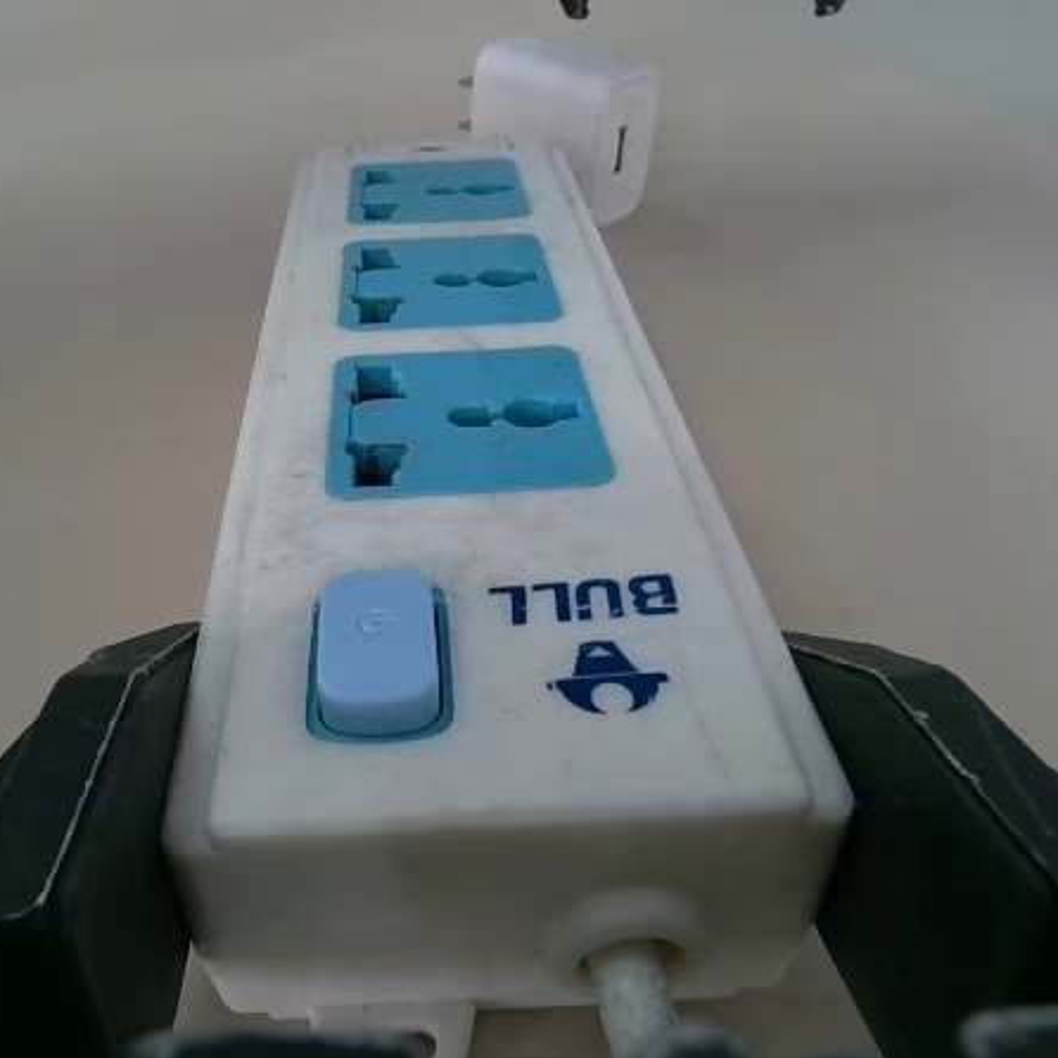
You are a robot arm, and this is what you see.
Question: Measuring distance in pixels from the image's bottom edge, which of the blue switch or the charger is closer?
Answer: the blue switch

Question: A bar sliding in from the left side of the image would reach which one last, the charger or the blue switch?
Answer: the charger

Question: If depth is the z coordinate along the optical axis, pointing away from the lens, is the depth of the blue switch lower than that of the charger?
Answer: yes

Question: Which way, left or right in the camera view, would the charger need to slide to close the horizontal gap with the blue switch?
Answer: left

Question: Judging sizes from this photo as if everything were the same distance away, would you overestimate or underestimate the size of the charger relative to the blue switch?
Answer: underestimate

